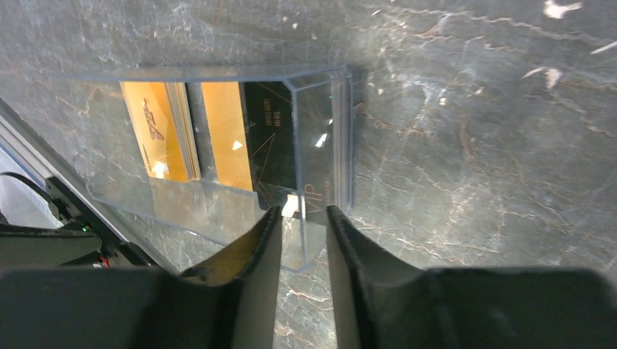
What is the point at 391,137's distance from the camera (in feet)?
0.560

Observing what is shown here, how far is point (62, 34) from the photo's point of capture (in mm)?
292

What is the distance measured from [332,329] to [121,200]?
272 millimetres

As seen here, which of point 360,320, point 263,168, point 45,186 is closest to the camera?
point 360,320

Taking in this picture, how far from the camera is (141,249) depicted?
0.378 m

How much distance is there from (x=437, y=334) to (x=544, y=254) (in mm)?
158

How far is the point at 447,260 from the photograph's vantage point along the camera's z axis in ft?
0.596

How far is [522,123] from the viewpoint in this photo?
0.139 metres

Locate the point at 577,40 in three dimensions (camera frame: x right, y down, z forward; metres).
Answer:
(0.104, -0.052, 0.120)

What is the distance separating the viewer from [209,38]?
208 millimetres

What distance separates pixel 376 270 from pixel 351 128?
0.118 m

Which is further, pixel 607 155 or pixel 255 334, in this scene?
pixel 607 155

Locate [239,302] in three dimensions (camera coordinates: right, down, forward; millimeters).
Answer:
(-13, 24, 60)

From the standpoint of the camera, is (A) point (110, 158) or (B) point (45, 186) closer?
(A) point (110, 158)

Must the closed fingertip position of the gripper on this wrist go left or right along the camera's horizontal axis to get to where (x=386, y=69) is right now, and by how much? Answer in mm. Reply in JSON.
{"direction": "right", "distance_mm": 42}

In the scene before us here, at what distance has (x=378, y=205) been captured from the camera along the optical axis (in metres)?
0.191

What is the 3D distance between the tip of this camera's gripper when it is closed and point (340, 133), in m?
0.051

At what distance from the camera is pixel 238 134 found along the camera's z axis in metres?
0.219

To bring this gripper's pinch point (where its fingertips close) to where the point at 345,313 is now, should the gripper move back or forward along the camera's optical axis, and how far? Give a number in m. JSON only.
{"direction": "back", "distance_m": 0.065}

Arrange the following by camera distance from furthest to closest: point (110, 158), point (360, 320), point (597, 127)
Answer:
point (110, 158)
point (597, 127)
point (360, 320)

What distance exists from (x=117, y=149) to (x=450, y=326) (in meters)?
0.358

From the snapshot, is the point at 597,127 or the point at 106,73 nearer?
the point at 597,127

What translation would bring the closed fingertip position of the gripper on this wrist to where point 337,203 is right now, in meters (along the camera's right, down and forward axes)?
(0.020, 0.000, 0.043)

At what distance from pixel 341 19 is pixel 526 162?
0.370ft

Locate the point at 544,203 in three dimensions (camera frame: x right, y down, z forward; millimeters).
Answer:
(111, 13, 146)

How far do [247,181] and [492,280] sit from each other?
21.1 centimetres

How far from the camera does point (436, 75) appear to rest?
149mm
